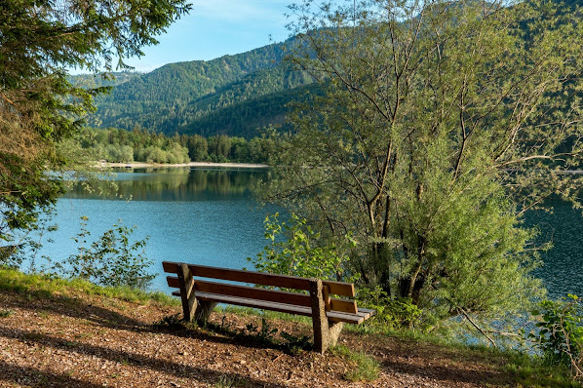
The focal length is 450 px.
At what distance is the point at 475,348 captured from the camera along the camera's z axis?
6795mm

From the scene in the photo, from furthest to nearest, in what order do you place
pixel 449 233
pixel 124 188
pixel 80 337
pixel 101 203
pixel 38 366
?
pixel 124 188, pixel 101 203, pixel 449 233, pixel 80 337, pixel 38 366

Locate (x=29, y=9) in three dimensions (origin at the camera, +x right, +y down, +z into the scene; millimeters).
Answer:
(-4716, -3328, 8122)

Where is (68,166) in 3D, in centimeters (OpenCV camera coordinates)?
(-530, -66, 1072)

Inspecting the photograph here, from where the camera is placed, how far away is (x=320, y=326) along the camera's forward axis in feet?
17.0

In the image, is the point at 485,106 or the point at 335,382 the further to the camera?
the point at 485,106

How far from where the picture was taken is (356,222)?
1410 cm

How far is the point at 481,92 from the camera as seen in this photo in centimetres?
1257

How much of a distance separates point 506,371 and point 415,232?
6077 millimetres

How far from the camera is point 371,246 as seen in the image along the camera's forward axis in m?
12.5

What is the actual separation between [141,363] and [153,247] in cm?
2197

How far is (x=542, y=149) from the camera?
45.9 feet

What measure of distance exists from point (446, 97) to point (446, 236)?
12.3 feet

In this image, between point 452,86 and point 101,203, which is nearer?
point 452,86

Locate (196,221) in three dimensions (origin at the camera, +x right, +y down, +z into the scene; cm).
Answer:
(-745, 218, 3537)

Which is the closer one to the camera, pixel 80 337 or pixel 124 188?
pixel 80 337

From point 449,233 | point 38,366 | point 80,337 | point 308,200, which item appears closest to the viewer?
point 38,366

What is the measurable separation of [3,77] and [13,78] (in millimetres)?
481

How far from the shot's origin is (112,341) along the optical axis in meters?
5.15

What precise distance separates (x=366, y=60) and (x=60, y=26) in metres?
7.61

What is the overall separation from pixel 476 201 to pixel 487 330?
11.2 feet

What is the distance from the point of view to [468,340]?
12823 mm

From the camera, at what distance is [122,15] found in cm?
815
